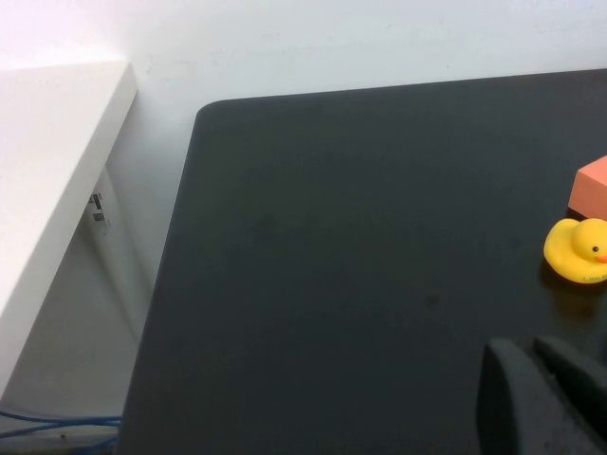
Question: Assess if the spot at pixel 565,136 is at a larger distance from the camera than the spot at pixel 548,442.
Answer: Yep.

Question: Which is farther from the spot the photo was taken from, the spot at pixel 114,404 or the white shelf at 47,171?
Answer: The spot at pixel 114,404.

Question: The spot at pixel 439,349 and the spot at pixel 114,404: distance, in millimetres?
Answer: 800 mm.

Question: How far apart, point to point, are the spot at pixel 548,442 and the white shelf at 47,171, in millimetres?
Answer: 511 mm.

